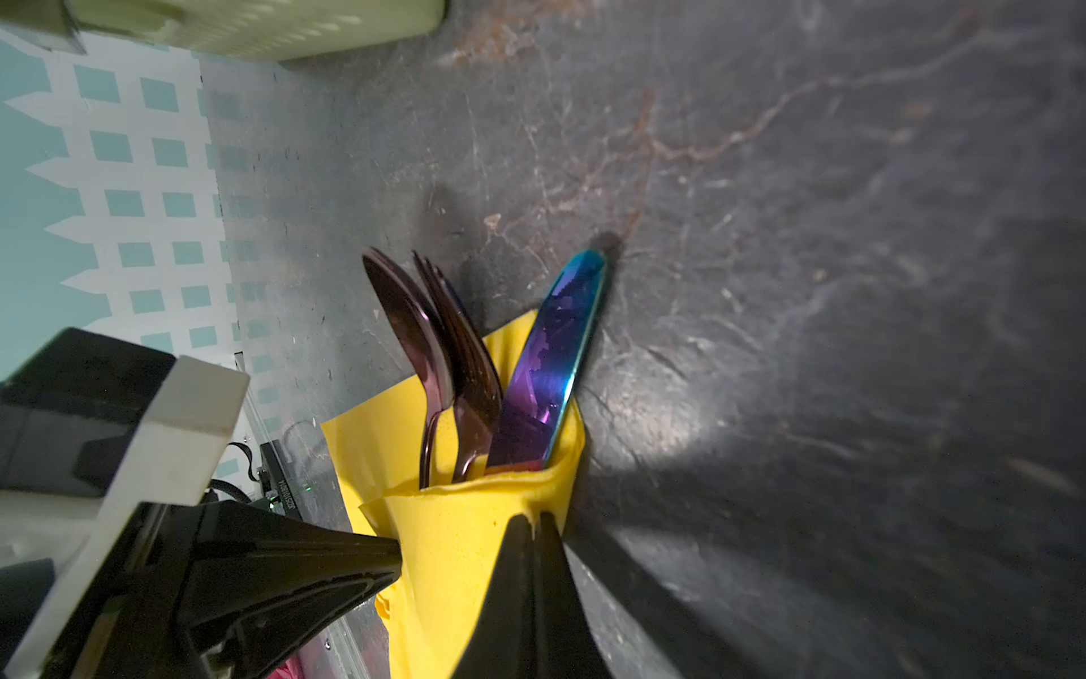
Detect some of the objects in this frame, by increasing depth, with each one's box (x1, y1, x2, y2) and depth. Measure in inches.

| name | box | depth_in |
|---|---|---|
| iridescent knife | [486, 250, 607, 474] | 3.5 |
| dark metal fork | [414, 253, 502, 483] | 4.3 |
| dark metal spoon | [363, 248, 455, 489] | 4.5 |

